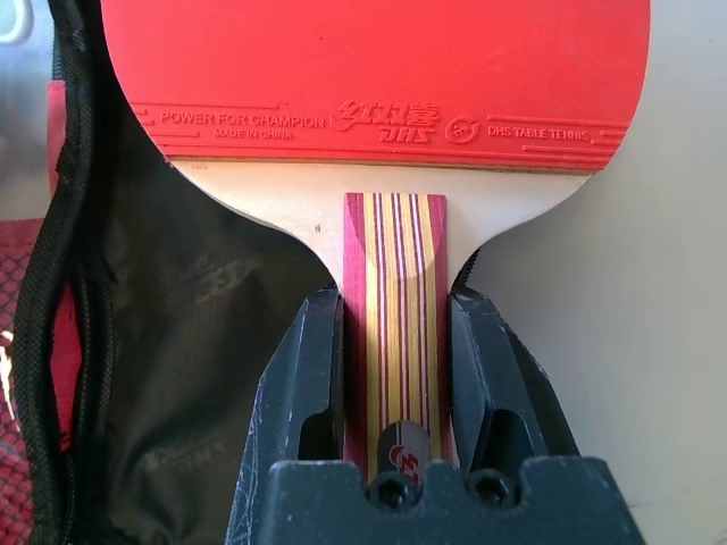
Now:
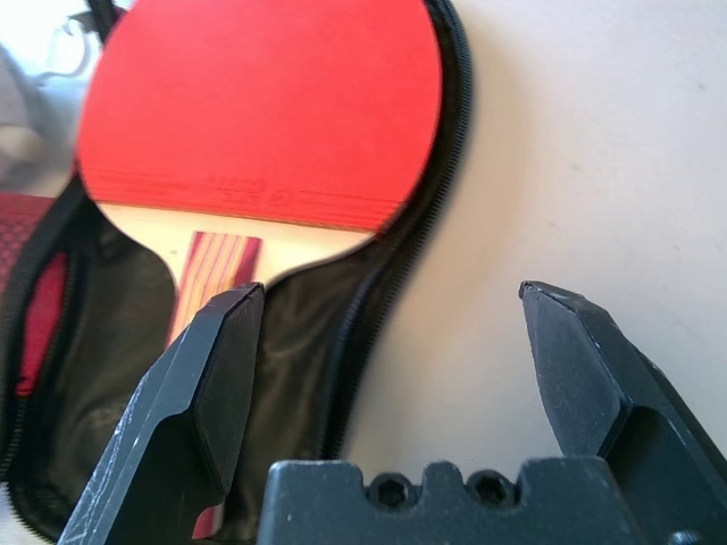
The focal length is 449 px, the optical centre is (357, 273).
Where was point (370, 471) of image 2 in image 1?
hidden
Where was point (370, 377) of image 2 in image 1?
hidden
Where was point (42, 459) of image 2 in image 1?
[101, 509]
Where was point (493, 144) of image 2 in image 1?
hidden
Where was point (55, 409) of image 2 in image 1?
[101, 457]
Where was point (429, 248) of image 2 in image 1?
hidden
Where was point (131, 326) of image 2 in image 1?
[162, 357]
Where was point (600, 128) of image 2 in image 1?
hidden
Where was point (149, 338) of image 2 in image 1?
[184, 367]
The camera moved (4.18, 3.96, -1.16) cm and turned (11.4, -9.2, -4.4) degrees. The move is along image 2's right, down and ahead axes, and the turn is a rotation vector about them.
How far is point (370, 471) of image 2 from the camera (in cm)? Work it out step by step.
Same point in image 1: hidden, so can't triangulate
Estimated depth ≈ 15.4 cm
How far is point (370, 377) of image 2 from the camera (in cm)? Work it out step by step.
Same point in image 1: hidden, so can't triangulate
Estimated depth ≈ 16.6 cm
